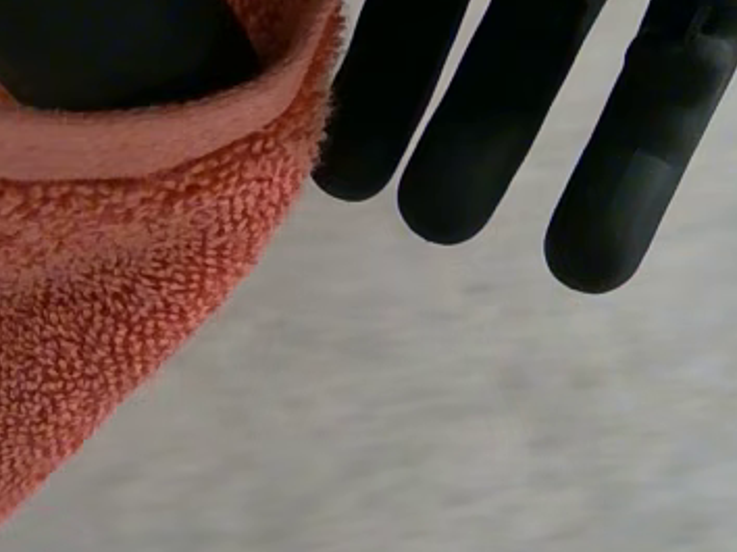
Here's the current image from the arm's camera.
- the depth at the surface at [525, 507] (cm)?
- The range from the camera to the surface at [525, 507] is 59.7 cm.
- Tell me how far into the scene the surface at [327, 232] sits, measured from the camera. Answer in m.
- In camera coordinates, the surface at [327, 232] has a depth of 0.578 m.
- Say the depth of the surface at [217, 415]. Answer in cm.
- The depth of the surface at [217, 415] is 55.5 cm.
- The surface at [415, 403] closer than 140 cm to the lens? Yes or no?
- Yes.
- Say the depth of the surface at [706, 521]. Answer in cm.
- The range from the camera to the surface at [706, 521] is 62.6 cm.
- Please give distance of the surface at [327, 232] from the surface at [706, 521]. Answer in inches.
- The actual distance between the surface at [327, 232] and the surface at [706, 521] is close to 14.2 in.
